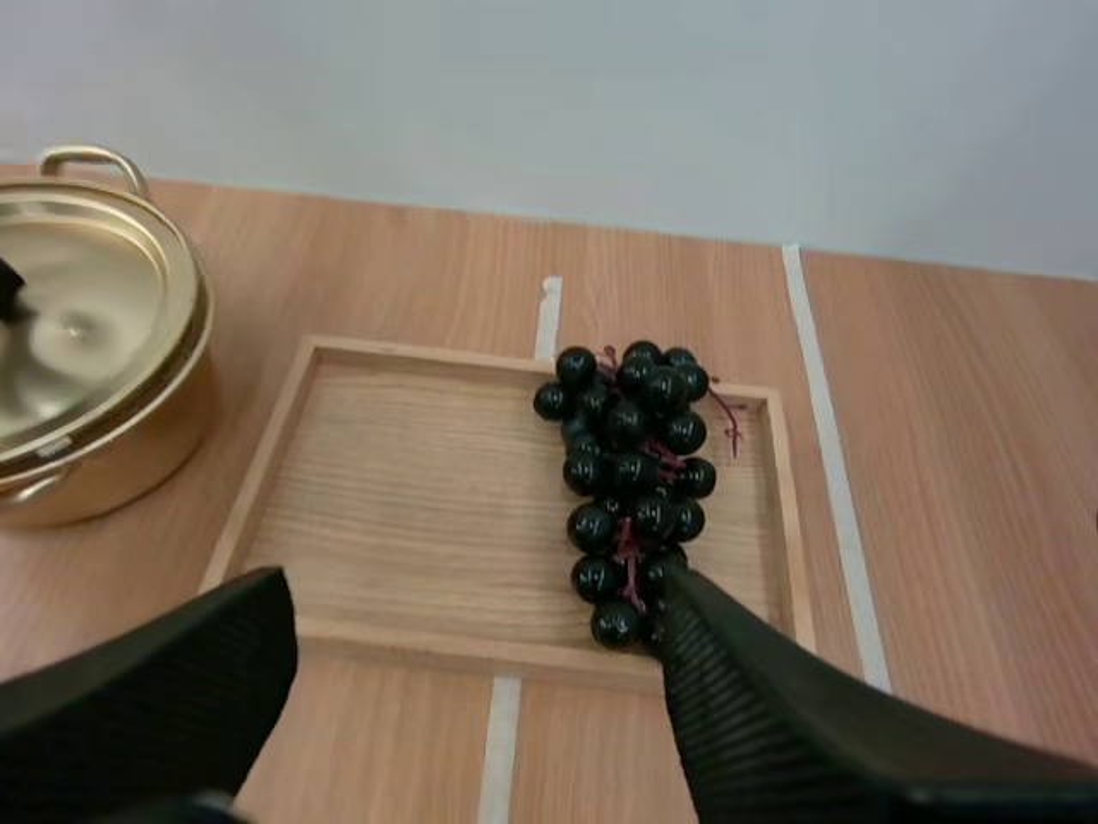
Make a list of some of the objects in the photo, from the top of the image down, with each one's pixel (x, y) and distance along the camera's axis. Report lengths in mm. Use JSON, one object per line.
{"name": "gold metal pot", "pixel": [107, 378], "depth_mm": 280}
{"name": "black grape bunch", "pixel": [632, 435], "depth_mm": 302}
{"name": "wooden tray", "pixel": [414, 503], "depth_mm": 324}

